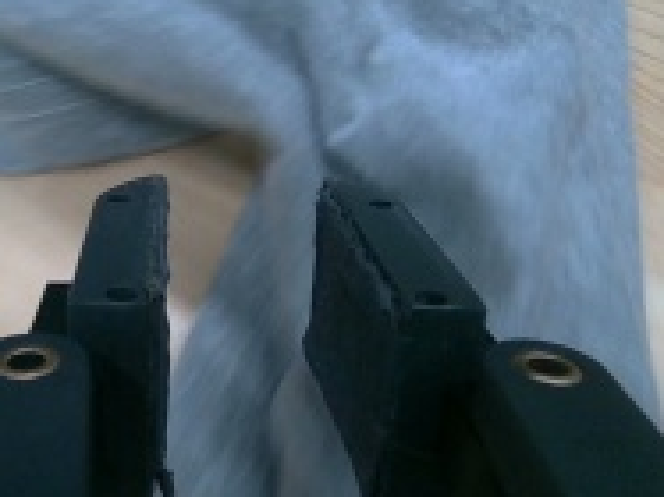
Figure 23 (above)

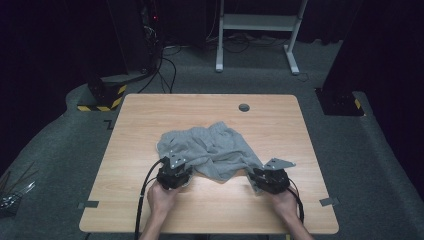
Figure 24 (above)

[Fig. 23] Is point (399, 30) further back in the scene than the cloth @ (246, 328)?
yes
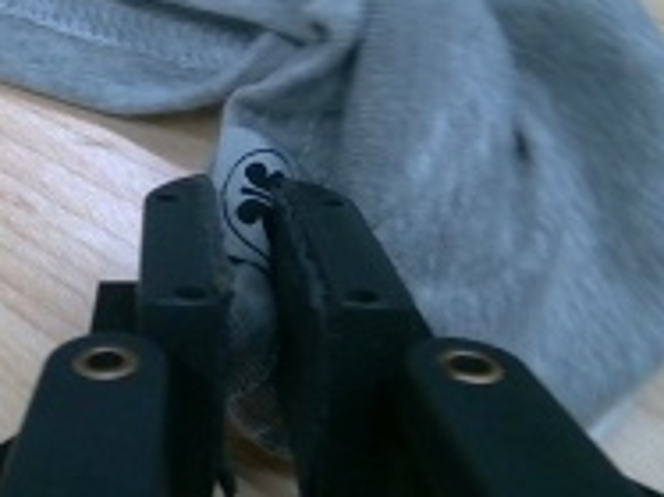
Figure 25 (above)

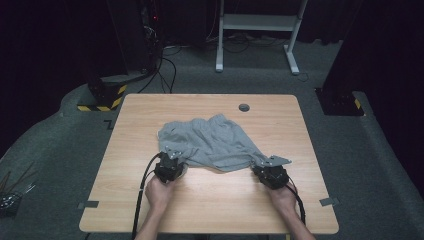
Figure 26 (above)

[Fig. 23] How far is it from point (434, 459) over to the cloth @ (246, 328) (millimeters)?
Approximately 47 millimeters.
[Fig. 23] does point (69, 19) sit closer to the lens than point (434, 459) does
no
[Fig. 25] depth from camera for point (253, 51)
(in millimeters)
I'd say 116 millimeters.
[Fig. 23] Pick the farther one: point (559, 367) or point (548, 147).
Probably point (548, 147).
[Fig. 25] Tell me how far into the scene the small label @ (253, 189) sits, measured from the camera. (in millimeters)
The depth is 103 millimeters.
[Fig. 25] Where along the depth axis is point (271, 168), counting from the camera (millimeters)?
I'd say 106 millimeters.
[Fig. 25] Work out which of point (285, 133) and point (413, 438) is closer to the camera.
That would be point (413, 438).
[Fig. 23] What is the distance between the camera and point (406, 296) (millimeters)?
Roughly 77 millimeters from the viewpoint.
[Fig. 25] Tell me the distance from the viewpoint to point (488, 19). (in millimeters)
Maybe 124 millimeters.
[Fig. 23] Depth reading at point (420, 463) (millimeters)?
79 millimeters.
